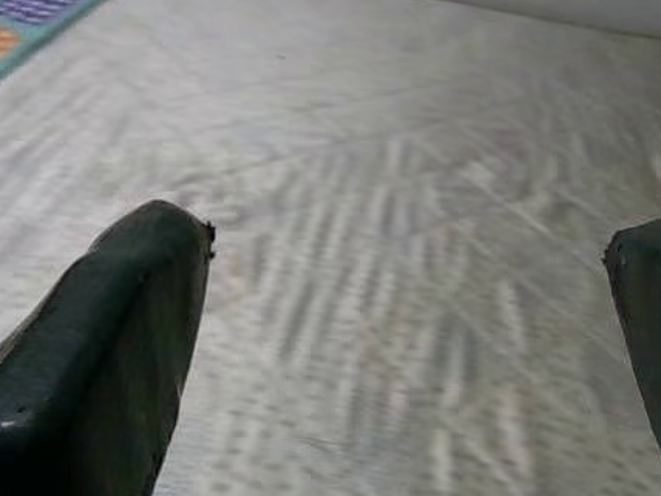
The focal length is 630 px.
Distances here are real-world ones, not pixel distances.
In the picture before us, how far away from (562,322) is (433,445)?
21.2 centimetres

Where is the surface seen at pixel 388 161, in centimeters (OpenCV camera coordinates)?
(7.5, -11.2, 81.0)

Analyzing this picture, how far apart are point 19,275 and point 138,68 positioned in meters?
0.430

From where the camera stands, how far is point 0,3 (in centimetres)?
100.5

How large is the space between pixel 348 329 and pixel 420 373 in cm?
7.7

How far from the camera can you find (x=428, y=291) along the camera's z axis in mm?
641

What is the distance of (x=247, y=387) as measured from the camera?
53.1 centimetres

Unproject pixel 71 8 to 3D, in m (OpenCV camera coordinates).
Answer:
(-0.421, -0.391, 1.030)

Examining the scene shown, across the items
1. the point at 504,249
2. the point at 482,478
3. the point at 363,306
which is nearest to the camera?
the point at 482,478

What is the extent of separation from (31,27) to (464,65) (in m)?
0.694

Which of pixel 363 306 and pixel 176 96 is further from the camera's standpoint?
pixel 176 96

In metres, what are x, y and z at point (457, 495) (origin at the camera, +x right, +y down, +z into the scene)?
(0.096, 0.184, 0.481)

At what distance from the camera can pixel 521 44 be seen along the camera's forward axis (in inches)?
46.37

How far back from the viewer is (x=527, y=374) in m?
0.575

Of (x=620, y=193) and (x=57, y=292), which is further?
(x=620, y=193)

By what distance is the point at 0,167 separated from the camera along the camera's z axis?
0.710 metres

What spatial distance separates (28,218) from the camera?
65.2cm

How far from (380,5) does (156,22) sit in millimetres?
446

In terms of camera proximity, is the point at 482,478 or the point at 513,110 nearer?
the point at 482,478

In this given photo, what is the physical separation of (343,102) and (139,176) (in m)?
0.327

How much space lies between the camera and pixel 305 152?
2.630 feet

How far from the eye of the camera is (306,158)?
79.3 cm

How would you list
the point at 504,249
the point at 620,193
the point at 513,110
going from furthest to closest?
the point at 513,110 → the point at 620,193 → the point at 504,249
